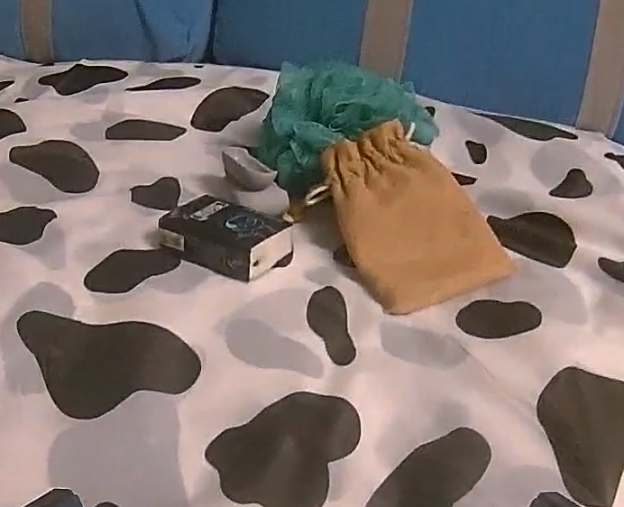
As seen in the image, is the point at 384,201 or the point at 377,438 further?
the point at 384,201

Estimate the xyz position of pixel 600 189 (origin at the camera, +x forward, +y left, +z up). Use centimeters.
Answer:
(50.7, -23.0, 5.5)

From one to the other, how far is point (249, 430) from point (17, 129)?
377 mm

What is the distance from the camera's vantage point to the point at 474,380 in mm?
341

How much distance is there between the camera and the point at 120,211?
46.8 centimetres

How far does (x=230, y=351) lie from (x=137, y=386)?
0.055m

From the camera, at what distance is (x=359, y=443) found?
1.000ft

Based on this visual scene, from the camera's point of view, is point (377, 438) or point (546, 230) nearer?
point (377, 438)

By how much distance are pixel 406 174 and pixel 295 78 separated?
0.381ft

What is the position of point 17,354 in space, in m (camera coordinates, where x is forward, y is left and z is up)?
(0.331, 0.156, -0.050)

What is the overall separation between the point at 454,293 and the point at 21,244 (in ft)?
0.921

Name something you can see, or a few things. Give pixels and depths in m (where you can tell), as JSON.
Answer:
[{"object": "tan drawstring fabric pouch", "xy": [413, 227], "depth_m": 0.422}, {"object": "flat black box", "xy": [228, 245], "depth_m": 0.402}, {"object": "teal mesh puff", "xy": [341, 115]}, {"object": "cow-patterned black-and-white bed sheet", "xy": [408, 394], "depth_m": 0.333}]

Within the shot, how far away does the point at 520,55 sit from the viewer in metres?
0.614

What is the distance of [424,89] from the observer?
651 mm

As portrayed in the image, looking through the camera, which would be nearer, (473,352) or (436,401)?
(436,401)

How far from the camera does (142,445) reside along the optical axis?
29.7cm

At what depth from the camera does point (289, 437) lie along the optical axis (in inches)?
12.07

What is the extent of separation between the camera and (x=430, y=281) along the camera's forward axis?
1.327 feet
